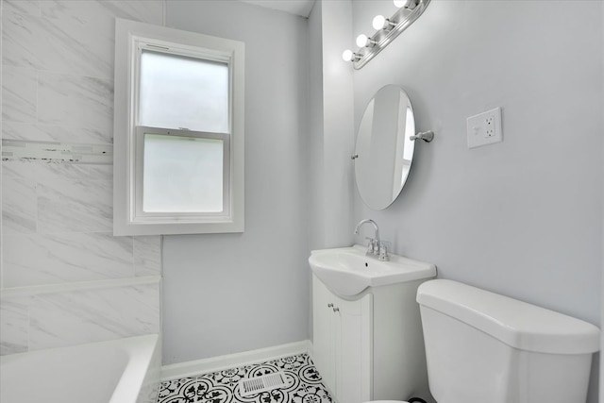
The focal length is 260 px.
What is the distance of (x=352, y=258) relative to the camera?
152cm

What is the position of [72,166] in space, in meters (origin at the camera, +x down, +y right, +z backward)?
(-0.21, -1.36, -1.53)

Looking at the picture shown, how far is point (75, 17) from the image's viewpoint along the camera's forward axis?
155cm

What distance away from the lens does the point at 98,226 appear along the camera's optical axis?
1569 mm

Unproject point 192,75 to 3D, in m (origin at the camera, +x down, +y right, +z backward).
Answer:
(-0.89, -0.78, -1.82)

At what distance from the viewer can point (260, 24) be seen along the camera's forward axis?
1.92m

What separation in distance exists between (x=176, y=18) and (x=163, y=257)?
5.23 ft

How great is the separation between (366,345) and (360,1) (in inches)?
81.2

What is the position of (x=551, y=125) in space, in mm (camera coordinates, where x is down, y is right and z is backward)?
(-228, 746, -771)

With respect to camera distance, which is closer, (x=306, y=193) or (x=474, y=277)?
(x=474, y=277)

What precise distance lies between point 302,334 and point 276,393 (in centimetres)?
50

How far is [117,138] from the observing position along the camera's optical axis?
1.55 metres

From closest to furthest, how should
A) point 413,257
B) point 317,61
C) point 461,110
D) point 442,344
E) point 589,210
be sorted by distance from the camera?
point 589,210 < point 442,344 < point 461,110 < point 413,257 < point 317,61

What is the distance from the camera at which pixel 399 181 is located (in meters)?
1.34

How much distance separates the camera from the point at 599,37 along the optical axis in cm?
66

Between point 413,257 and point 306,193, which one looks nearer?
point 413,257

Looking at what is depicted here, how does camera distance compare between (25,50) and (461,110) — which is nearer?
(461,110)

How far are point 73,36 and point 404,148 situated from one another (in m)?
2.04

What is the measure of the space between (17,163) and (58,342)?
1025mm

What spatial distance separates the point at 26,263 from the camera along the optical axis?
1.46 metres

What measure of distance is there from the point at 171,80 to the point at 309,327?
2.06 meters

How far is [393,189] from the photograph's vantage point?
1.38m

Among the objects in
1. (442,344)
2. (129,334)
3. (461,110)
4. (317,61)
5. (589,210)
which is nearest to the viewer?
(589,210)
